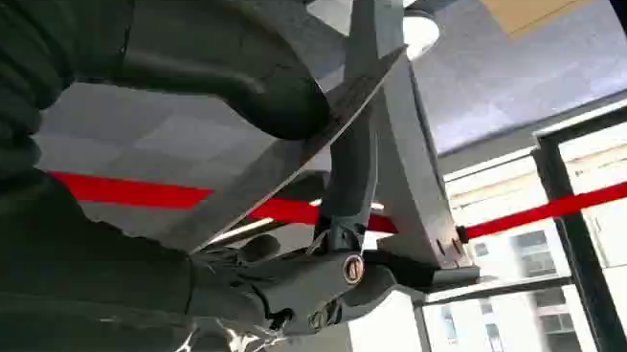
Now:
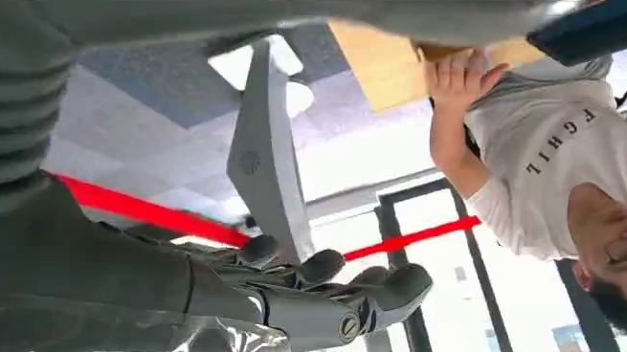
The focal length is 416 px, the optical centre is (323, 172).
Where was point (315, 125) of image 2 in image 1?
[447, 64]
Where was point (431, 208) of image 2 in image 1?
[611, 146]
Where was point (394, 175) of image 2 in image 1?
[557, 109]
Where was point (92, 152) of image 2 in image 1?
[217, 126]
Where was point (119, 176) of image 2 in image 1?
[247, 146]
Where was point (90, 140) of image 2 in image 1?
[212, 114]
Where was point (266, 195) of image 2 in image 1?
[383, 161]
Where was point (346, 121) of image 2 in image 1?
[485, 53]
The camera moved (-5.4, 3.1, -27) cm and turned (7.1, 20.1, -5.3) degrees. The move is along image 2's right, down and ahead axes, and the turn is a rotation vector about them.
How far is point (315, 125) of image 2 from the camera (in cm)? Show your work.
In image 1: (447, 64)
Lens distortion: small
With the camera's turn undone = (447, 64) rotated by (-7.1, -20.1, 5.3) degrees = (303, 126)
Shift in x = 303 - 315 = -12 px
Pixels from centre = 303 - 323 = -20 px
Depth = (focal length · move right - pixels from centre · move ahead) / shift = (416 · (-5.4) - (-20) · (-27)) / (-12) = (-2246.4 - 540) / (-12) = -2786.4 / (-12) = 232.2 cm
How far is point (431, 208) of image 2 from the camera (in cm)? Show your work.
In image 1: (611, 146)
Lens distortion: small
With the camera's turn undone = (611, 146) rotated by (-7.1, -20.1, 5.3) degrees = (431, 215)
Shift in y = 215 - 208 = 7 px, too small to triangulate
Depth ≈ 351.0 cm
